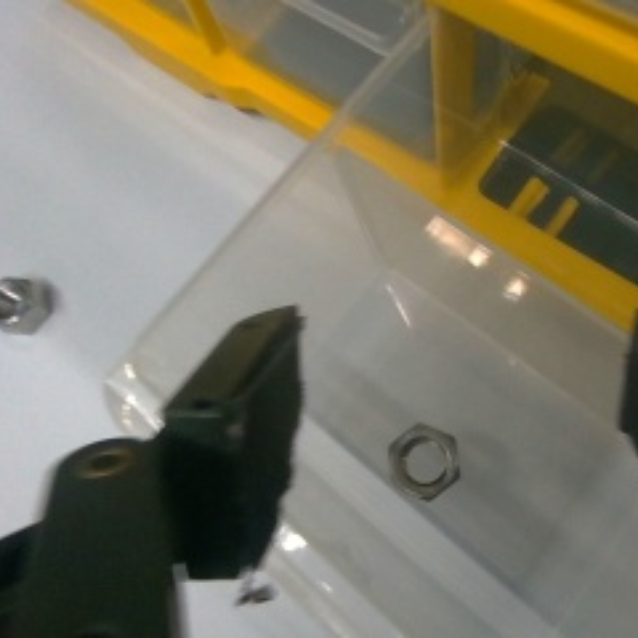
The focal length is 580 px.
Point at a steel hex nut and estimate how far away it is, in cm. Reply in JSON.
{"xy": [17, 299], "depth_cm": 23.3}
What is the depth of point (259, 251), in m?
0.135
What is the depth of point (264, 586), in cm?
19.7
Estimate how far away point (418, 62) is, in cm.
14.5
